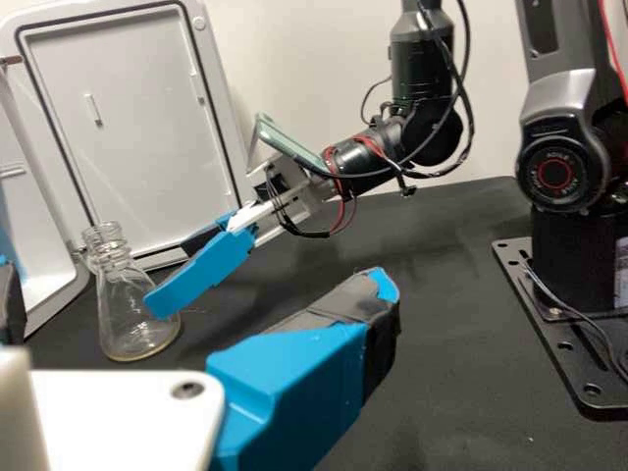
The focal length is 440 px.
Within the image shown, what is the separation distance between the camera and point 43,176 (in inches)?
23.09

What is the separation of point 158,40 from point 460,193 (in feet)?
1.607

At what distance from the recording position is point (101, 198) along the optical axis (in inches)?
24.18

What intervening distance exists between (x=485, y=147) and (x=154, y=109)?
1.733ft

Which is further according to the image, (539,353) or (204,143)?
(204,143)

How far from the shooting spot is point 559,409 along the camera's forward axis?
0.931ft

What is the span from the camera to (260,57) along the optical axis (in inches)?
28.31

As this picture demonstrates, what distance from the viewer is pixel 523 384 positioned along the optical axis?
12.20 inches

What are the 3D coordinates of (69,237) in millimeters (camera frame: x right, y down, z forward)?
(-337, 1, 618)

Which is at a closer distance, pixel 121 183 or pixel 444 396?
pixel 444 396

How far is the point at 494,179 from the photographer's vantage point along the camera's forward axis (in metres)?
0.735

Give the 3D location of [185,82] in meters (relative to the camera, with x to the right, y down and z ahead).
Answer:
(-0.170, -0.208, 0.597)

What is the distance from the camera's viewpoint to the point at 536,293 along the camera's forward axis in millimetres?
380

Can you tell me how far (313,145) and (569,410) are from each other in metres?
0.580

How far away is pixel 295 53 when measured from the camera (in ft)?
2.347

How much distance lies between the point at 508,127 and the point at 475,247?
32.0 centimetres

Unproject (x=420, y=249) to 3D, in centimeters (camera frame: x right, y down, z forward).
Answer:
(13.4, 1.6, 54.0)

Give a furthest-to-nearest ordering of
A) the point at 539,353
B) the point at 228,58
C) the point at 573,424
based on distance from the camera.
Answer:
the point at 228,58 > the point at 539,353 > the point at 573,424

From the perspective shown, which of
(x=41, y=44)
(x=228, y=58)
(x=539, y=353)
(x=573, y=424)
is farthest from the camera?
(x=228, y=58)

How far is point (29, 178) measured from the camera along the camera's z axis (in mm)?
577

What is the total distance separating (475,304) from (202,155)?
1.377 ft

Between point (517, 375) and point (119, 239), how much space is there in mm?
369

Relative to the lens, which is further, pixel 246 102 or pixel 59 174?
pixel 246 102
